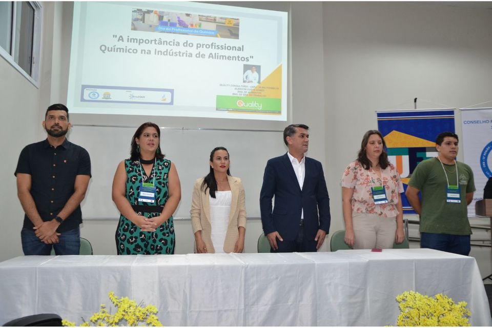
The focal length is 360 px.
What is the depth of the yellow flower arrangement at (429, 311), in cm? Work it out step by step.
Edges: (398, 308), (468, 308)
Real span ≈ 26.6 cm
Span in pixels = 468 - 398 = 70 px
Depth = focal length * real span / span in pixels = 360 * 26.6 / 70 = 136.8 cm
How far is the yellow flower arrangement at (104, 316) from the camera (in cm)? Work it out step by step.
Edges: (62, 322), (161, 323)
Real span ≈ 34.4 cm
Span in pixels = sqrt((161 - 62)^2 + (323 - 322)^2) = 99 px
Depth = focal length * real span / span in pixels = 360 * 34.4 / 99 = 125.1 cm
